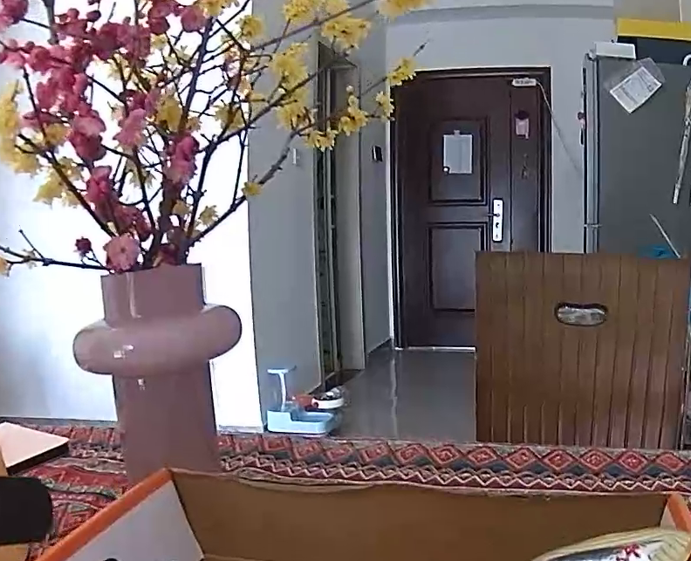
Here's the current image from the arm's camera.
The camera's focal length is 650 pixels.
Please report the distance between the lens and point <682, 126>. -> 267.3 cm.
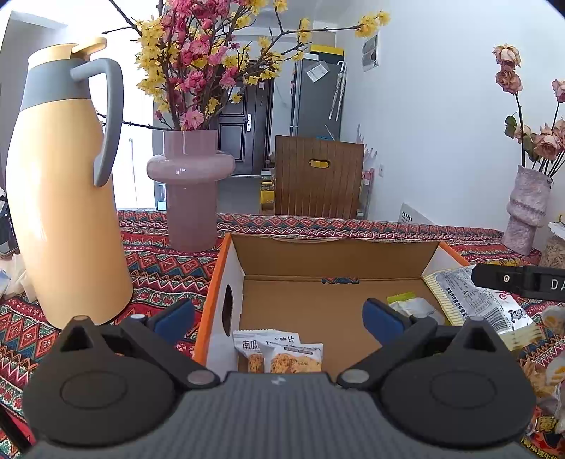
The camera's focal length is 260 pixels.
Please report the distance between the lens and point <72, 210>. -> 19.3 cm.
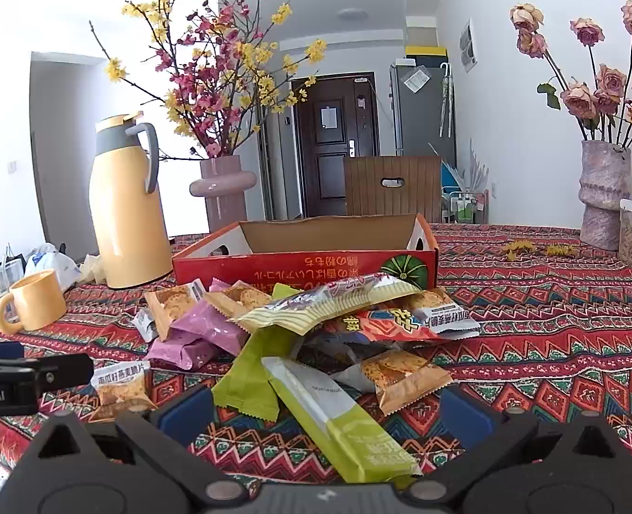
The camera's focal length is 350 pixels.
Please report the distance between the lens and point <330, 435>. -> 17.5 cm.
